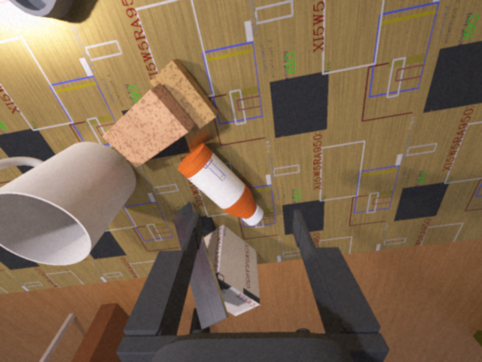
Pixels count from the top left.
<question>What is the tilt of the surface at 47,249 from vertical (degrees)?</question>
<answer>0</answer>
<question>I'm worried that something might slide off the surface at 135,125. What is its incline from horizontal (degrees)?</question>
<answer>14</answer>
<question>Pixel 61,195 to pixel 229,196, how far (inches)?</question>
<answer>6.6</answer>
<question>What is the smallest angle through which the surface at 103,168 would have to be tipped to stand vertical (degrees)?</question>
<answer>0</answer>
